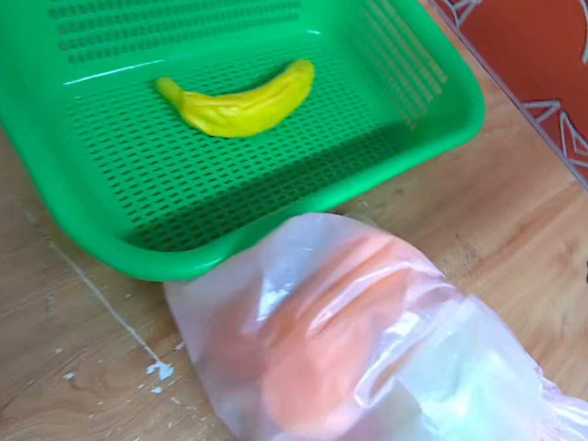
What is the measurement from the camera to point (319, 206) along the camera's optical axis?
321 millimetres

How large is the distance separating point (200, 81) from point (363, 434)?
369 mm

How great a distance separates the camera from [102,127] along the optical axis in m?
0.428

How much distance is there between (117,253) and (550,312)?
1.402 ft

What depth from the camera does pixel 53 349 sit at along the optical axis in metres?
0.329

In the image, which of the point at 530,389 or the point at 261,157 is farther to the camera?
the point at 261,157

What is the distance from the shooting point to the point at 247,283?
0.270 m

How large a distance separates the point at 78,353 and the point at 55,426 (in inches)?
1.80

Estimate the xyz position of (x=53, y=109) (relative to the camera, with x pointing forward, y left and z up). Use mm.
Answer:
(424, 196, 84)

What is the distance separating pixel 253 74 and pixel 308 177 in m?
0.127

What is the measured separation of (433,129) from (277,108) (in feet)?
0.534

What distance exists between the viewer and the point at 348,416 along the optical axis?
0.226 meters

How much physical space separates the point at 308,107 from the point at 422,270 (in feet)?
0.940

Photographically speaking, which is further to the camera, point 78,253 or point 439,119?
point 439,119

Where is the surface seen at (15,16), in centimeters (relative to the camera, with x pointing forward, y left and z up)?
(38.1, 19.8, 13.6)

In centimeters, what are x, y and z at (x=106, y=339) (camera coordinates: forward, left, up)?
(34.0, 13.1, -8.1)

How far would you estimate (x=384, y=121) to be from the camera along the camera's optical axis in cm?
52.0

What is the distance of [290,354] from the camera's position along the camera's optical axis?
24.1cm

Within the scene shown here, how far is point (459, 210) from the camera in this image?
1.597 ft

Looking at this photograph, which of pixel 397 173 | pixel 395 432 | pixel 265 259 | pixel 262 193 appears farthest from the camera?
pixel 262 193

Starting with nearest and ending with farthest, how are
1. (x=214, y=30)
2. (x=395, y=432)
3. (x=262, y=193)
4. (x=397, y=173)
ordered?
1. (x=395, y=432)
2. (x=397, y=173)
3. (x=262, y=193)
4. (x=214, y=30)

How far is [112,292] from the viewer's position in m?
0.357

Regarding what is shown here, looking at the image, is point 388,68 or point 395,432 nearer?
point 395,432
